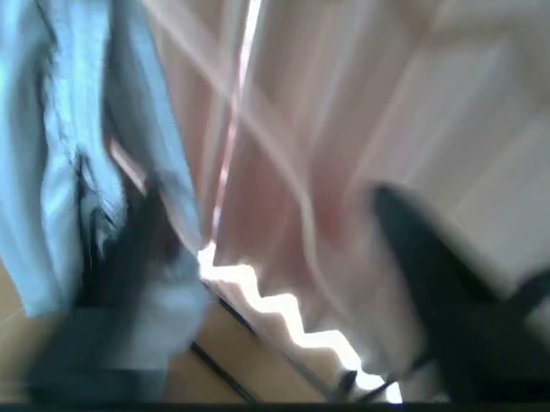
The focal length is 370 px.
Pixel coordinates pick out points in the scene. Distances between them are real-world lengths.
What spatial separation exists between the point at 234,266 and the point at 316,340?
0.34 meters

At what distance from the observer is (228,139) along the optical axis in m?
0.88

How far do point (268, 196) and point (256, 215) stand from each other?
0.08 m

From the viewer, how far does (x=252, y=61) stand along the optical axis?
71.8 centimetres

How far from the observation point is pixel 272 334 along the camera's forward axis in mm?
1110

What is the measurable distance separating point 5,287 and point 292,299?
2.852 feet

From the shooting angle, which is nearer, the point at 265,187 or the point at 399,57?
the point at 399,57

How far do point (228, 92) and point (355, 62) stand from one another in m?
0.29

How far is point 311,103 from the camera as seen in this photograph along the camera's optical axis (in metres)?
0.74

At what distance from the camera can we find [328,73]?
0.69 meters

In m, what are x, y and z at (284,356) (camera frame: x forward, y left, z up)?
(1.082, -0.026, -0.437)

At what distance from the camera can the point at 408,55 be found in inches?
22.95

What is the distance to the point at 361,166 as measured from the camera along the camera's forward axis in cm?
74.7

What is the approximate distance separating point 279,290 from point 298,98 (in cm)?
63.3

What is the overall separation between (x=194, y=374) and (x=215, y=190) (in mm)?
510

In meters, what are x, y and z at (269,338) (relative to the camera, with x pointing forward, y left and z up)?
(1.101, 0.017, -0.391)

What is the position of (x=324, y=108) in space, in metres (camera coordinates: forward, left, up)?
(0.724, -0.093, 0.187)

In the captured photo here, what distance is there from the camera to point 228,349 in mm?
1060

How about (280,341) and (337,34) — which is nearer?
(337,34)

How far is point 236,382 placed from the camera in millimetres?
1011
